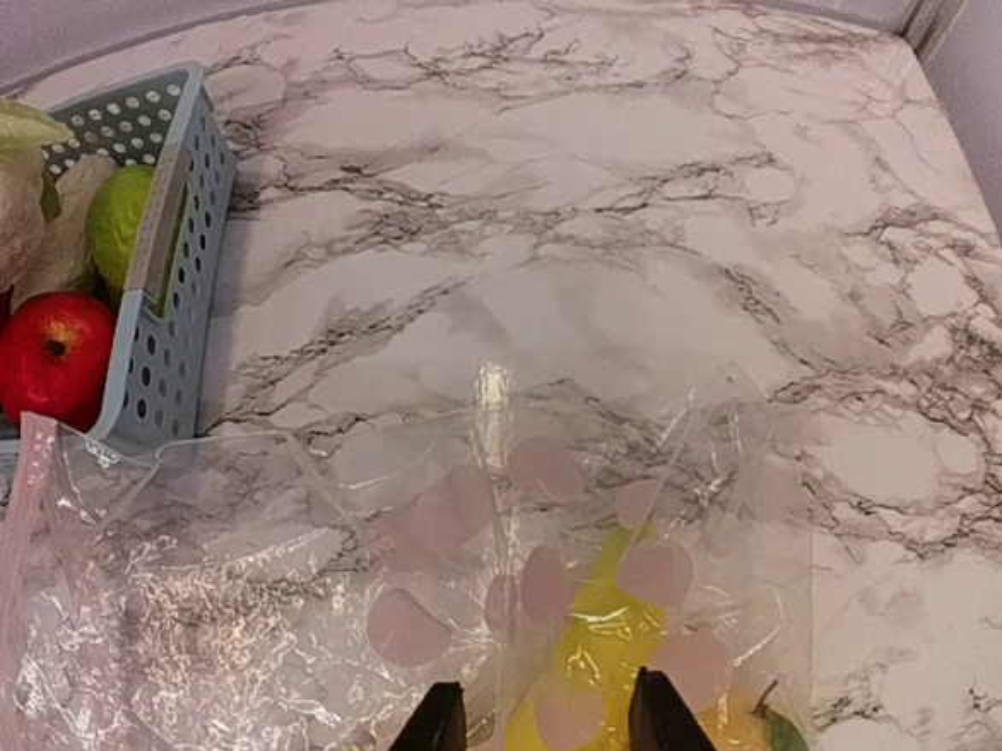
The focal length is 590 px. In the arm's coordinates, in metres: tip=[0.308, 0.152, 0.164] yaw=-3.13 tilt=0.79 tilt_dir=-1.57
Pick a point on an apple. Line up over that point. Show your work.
Apple: at (55, 349)
Where the gripper would land: (536, 640)
Gap right in the picture ≈ -0.221 m
Gap up in the picture ≈ 0.111 m
Picture right, in the arm's axes = (cos(yaw), sin(yaw)) = (cos(-3.13), sin(-3.13)) = (-1.000, -0.012)
Picture up, in the arm's axes = (-sin(yaw), cos(yaw)) = (0.012, -1.000)
Move = gap right · picture right + gap up · picture up = -0.221 · (-1.000, -0.012) + 0.111 · (0.012, -1.000) = (0.222, -0.108) m
Target = tip + move = (0.308, 0.152) + (0.222, -0.108) = (0.530, 0.044) m
Length of the move = √(0.222² + (-0.108)²) = 0.247 m
Lined up already (within 0.02 m)? 0.247 ≥ 0.02, so no
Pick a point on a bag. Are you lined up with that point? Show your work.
Bag: at (259, 601)
Where the gripper would land: (536, 640)
Gap right in the picture ≈ -0.129 m
Gap up in the picture ≈ 0.010 m
Picture right, in the arm's axes = (cos(yaw), sin(yaw)) = (cos(-3.13), sin(-3.13)) = (-1.000, -0.012)
Picture up, in the arm's axes = (-sin(yaw), cos(yaw)) = (0.012, -1.000)
Move = gap right · picture right + gap up · picture up = -0.129 · (-1.000, -0.012) + 0.010 · (0.012, -1.000) = (0.129, -0.008) m
Target = tip + move = (0.308, 0.152) + (0.129, -0.008) = (0.437, 0.144) m
Length of the move = √(0.129² + (-0.008)²) = 0.129 m
Lined up (within 0.02 m)? 0.129 ≥ 0.02, so no
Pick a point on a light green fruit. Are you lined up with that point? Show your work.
Light green fruit: at (122, 223)
Where the gripper would land: (536, 640)
Gap right in the picture ≈ -0.207 m
Gap up in the picture ≈ 0.181 m
Picture right, in the arm's axes = (cos(yaw), sin(yaw)) = (cos(-3.13), sin(-3.13)) = (-1.000, -0.012)
Picture up, in the arm's axes = (-sin(yaw), cos(yaw)) = (0.012, -1.000)
Move = gap right · picture right + gap up · picture up = -0.207 · (-1.000, -0.012) + 0.181 · (0.012, -1.000) = (0.209, -0.179) m
Target = tip + move = (0.308, 0.152) + (0.209, -0.179) = (0.517, -0.027) m
Length of the move = √(0.209² + (-0.179)²) = 0.275 m
Lined up (within 0.02 m)? 0.275 ≥ 0.02, so no
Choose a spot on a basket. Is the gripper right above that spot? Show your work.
Basket: at (163, 344)
Where the gripper would land: (536, 640)
Gap right in the picture ≈ -0.172 m
Gap up in the picture ≈ 0.121 m
Picture right, in the arm's axes = (cos(yaw), sin(yaw)) = (cos(-3.13), sin(-3.13)) = (-1.000, -0.012)
Picture up, in the arm's axes = (-sin(yaw), cos(yaw)) = (0.012, -1.000)
Move = gap right · picture right + gap up · picture up = -0.172 · (-1.000, -0.012) + 0.121 · (0.012, -1.000) = (0.173, -0.119) m
Target = tip + move = (0.308, 0.152) + (0.173, -0.119) = (0.481, 0.033) m
Length of the move = √(0.173² + (-0.119)²) = 0.210 m
Lined up (within 0.02 m)? 0.210 ≥ 0.02, so no
